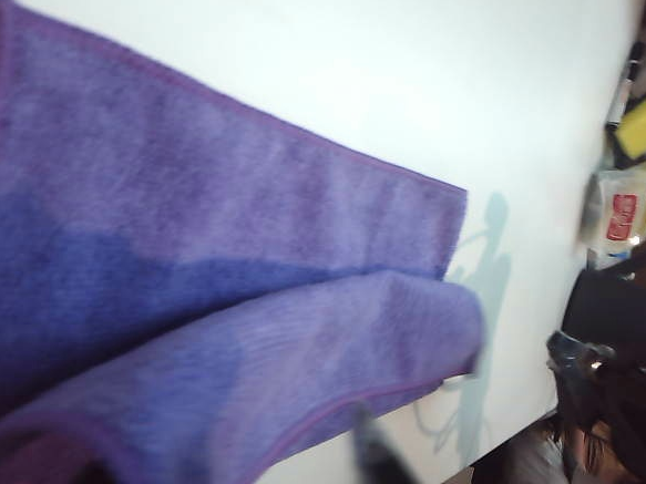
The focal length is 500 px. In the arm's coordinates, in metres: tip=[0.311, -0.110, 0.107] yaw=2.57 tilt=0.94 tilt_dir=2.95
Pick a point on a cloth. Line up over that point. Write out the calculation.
Cloth: pixel (185, 276)
Where the gripper would land: (63, 317)
Offset right in the picture ~ 0.038 m
Offset up in the picture ~ 0.004 m
Picture right, in the arm's axes = (cos(yaw), sin(yaw)) = (cos(2.57), sin(2.57)) = (-0.841, 0.541)
Picture up, in the arm's axes = (-sin(yaw), cos(yaw)) = (-0.541, -0.841)
Move = offset right * picture right + offset up * picture up = 0.038 * (-0.841, 0.541) + 0.004 * (-0.541, -0.841) = (-0.034, 0.017) m
New position = tip + move = (0.311, -0.110) + (-0.034, 0.017) = (0.277, -0.093) m
Length of the move = sqrt((-0.034)**2 + 0.017**2) = 0.038 m
Lined up before the move (within 0.02 m)? 0.038 >= 0.02, so no
